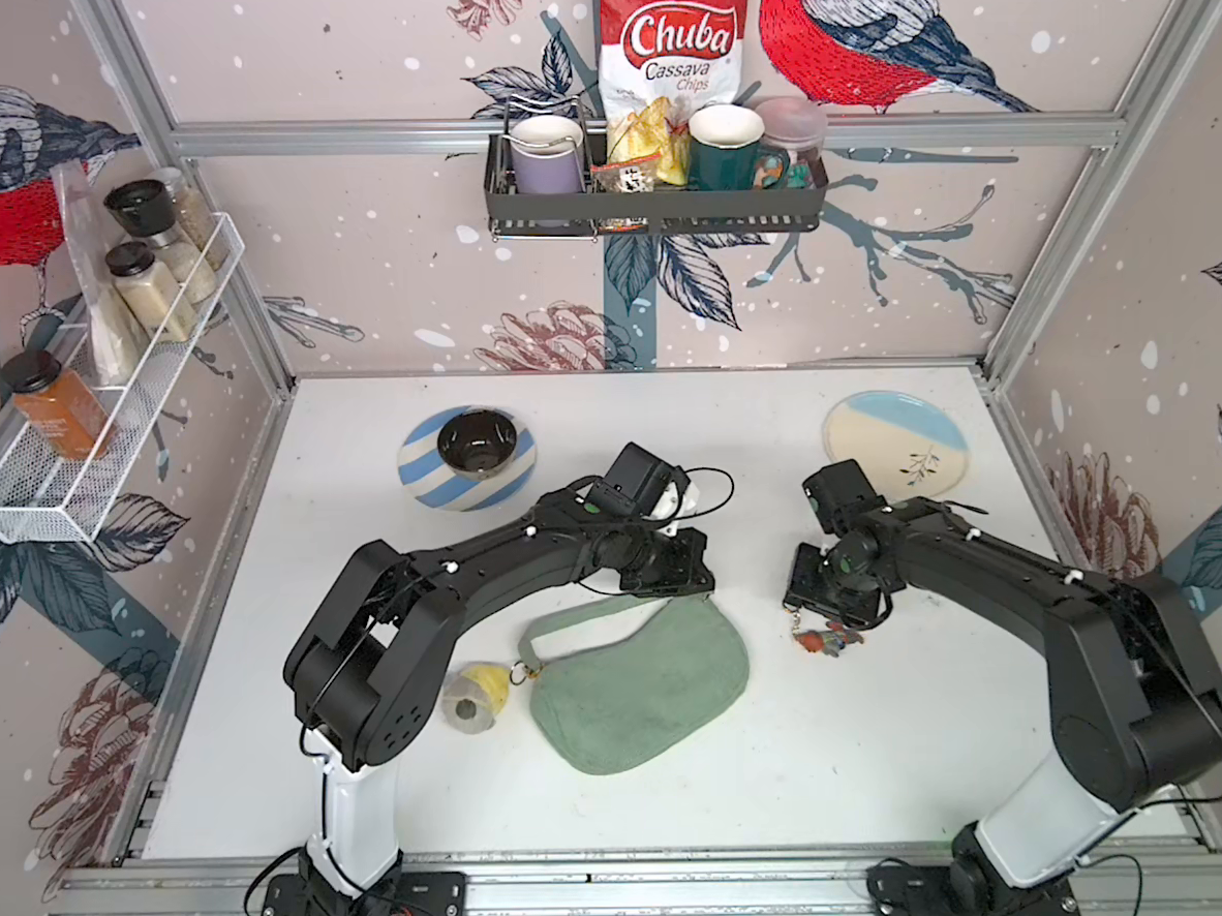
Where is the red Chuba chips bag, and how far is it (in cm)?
(675, 31), 79.6 cm
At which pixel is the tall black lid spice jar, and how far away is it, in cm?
(148, 211), 79.4 cm
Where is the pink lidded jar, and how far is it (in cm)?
(794, 127), 85.9 cm
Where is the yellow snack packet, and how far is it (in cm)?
(660, 127), 84.5 cm
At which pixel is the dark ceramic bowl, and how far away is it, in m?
(461, 435), 1.074 m
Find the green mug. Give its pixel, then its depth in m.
(729, 148), 0.812 m
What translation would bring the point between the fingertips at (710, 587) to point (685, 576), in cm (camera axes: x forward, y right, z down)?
-10.0, -4.1, -3.2
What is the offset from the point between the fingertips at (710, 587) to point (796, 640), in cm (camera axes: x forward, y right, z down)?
3.6, 11.1, 7.2
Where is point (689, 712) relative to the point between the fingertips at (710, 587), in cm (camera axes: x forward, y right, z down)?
-1.9, -2.8, 14.1
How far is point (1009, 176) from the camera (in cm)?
104.1
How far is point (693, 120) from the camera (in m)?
0.85
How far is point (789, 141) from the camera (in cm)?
85.9
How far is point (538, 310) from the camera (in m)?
1.20
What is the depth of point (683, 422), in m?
1.18
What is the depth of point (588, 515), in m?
0.70
